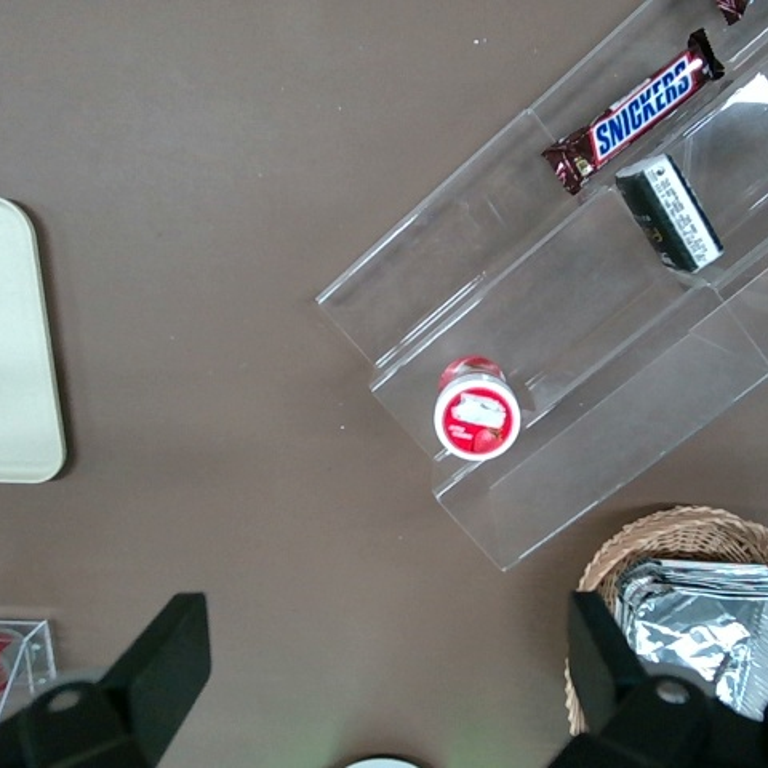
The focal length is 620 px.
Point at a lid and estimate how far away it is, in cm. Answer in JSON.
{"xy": [477, 416], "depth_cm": 39.2}
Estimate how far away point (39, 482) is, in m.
0.60
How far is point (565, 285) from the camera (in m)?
0.46
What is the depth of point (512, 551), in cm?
44.3
